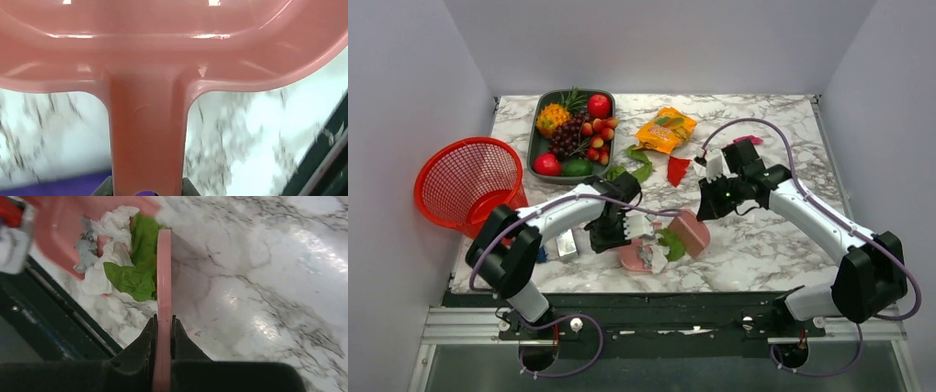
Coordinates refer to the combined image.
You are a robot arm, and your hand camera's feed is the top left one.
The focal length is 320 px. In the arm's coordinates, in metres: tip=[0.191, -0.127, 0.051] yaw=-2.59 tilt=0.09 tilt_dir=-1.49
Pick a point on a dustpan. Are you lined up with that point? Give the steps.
Dustpan: pixel (146, 15)
Where the gripper would land: (149, 182)
Gap right in the picture: about 0.002 m
Gap up in the picture: about 0.066 m
Picture right, in the arm's axes = (cos(yaw), sin(yaw)) = (cos(-2.59), sin(-2.59)) = (-0.852, -0.524)
Picture up, in the arm's axes = (-sin(yaw), cos(yaw)) = (0.524, -0.852)
Move = gap right * picture right + gap up * picture up = 0.002 * (-0.852, -0.524) + 0.066 * (0.524, -0.852) = (0.033, -0.057) m
Target = tip + move = (0.191, -0.127) + (0.033, -0.057) = (0.224, -0.184) m
Length of the move = sqrt(0.033^2 + (-0.057)^2) = 0.066 m
Lined up (within 0.02 m)? 0.066 >= 0.02, so no
